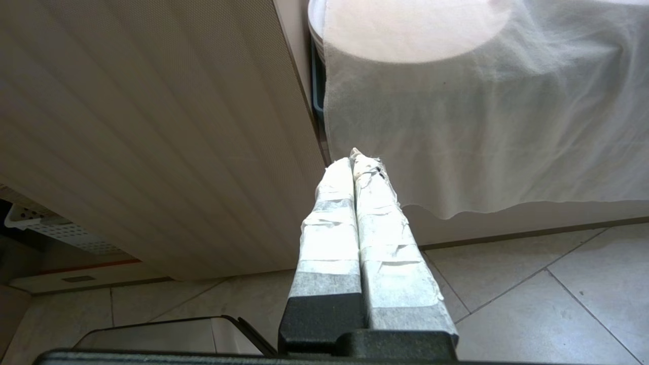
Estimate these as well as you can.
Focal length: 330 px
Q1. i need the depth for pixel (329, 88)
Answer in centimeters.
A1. Approximately 36.5 cm.

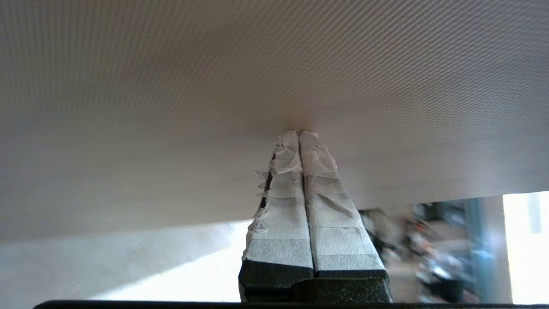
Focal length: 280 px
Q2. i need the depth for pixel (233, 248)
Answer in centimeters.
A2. Approximately 141.0 cm.

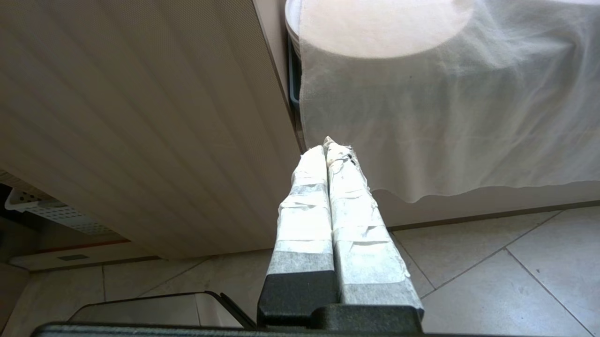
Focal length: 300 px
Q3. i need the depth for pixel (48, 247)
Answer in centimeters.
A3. Approximately 80.2 cm.

